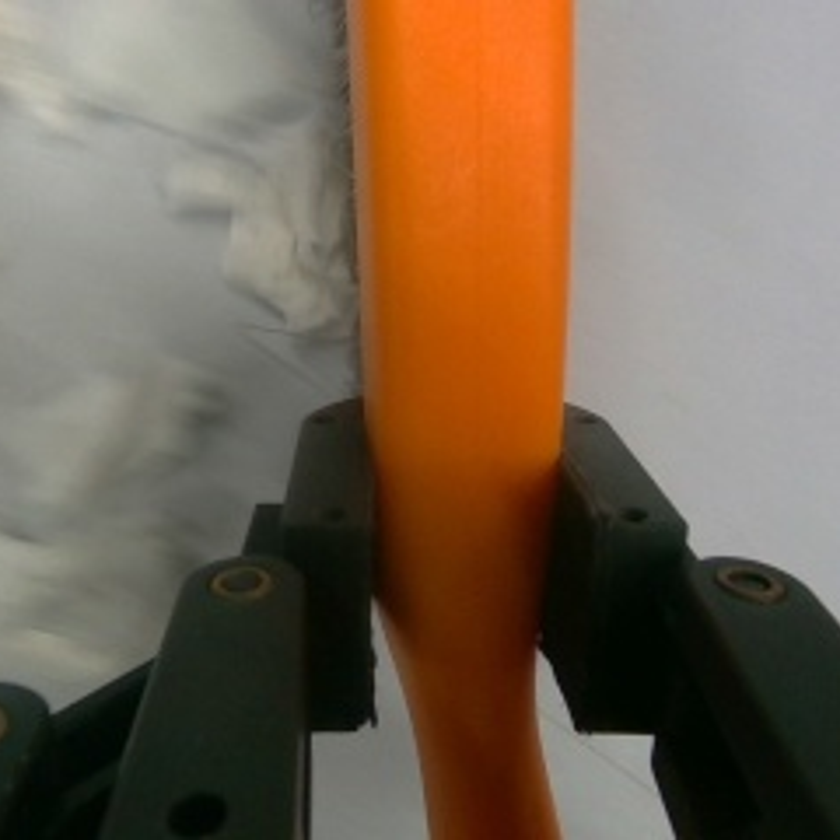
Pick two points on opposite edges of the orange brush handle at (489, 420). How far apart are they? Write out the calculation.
Real size ≈ 2.2 cm
Endpoints: (369, 420), (561, 420)
Apparent size = 561 − 369 = 192 px
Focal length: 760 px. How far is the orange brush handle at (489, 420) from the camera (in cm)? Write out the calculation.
Depth = focal length × real size ÷ apparent size = 760 × 2.2 ÷ 192 = 8.7 cm
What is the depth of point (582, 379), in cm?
15.5
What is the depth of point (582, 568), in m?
0.08
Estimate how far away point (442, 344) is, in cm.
8.2
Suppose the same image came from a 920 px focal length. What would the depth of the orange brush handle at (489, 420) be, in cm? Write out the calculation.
Depth = focal length × real size ÷ apparent size = 920 × 2.2 ÷ 192 = 10.5 cm
